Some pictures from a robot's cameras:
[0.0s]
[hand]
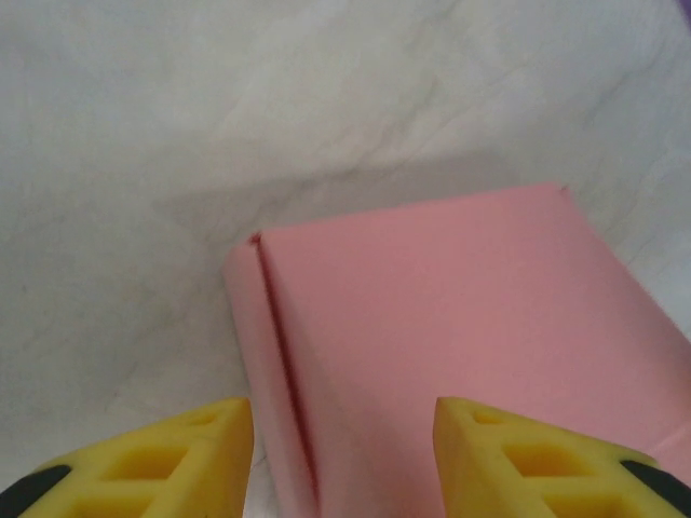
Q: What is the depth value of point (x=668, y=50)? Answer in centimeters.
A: 34.7 cm
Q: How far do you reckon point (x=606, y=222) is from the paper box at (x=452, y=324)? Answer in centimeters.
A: 19.1 cm
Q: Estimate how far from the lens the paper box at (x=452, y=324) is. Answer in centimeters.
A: 13.8 cm
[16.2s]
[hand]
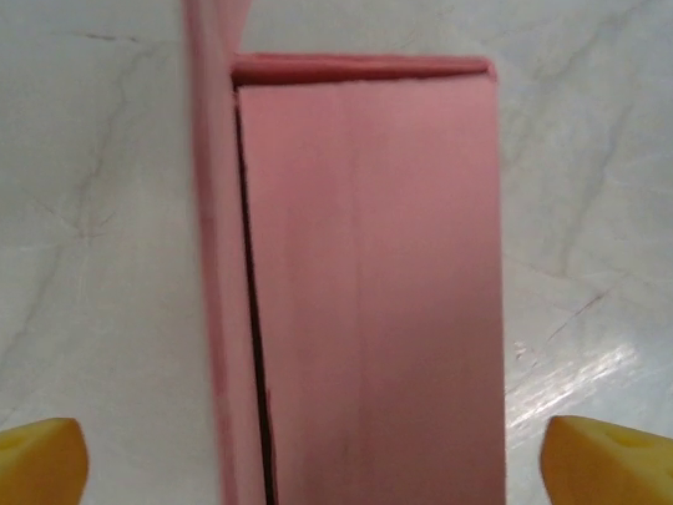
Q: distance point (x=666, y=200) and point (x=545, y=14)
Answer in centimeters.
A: 8.0 cm
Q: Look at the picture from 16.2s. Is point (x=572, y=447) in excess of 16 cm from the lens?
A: no
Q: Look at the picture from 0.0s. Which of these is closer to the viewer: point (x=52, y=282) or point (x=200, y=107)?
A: point (x=52, y=282)
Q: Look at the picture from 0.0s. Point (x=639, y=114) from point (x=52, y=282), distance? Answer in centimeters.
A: 37.8 cm
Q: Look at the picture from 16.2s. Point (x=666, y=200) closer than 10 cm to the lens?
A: no
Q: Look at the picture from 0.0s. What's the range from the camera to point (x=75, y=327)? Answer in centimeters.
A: 13.9 cm
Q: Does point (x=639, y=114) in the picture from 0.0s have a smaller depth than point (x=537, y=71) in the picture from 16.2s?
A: no
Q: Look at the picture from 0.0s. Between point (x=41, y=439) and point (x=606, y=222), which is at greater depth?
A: point (x=606, y=222)
